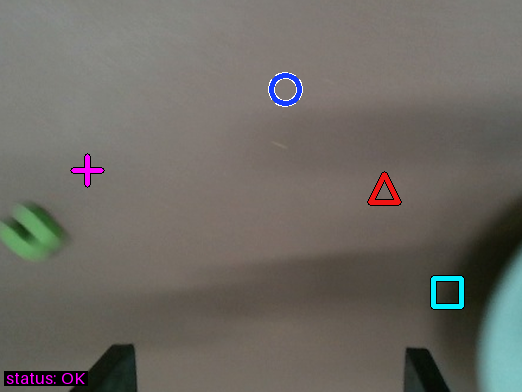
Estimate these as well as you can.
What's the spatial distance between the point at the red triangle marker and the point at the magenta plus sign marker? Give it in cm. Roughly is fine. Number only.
15
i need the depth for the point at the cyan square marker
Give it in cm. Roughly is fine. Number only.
25
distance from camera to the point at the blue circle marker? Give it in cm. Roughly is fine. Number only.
23
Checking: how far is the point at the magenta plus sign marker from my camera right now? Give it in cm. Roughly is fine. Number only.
24
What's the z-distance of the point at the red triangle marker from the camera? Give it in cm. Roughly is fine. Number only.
23
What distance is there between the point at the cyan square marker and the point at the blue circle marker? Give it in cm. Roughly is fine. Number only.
14
